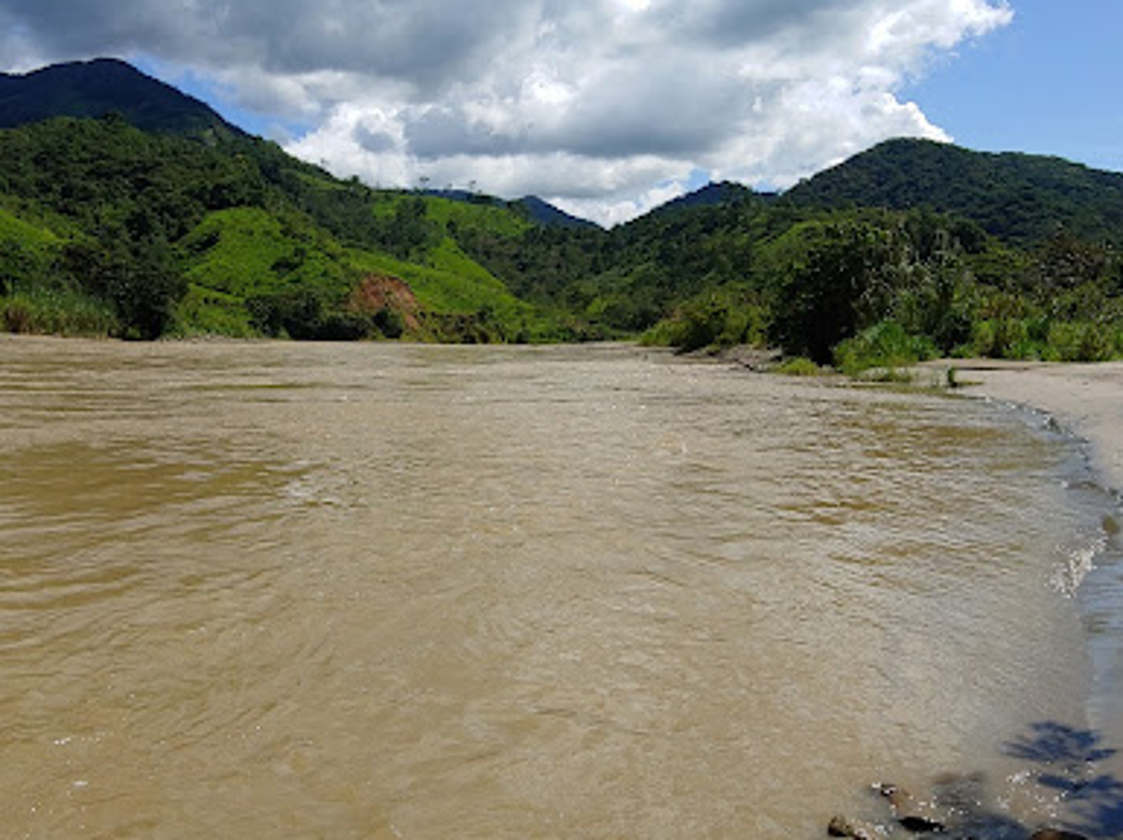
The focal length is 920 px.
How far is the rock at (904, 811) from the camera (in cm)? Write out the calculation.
Edges: (872, 788), (945, 830)
Actual span ≈ 37.0 cm
Span in pixels = sqrt((945 - 872)^2 + (830 - 788)^2) = 84 px
Depth = focal length * actual span / span in pixels = 920 * 37.0 / 84 = 405.2 cm
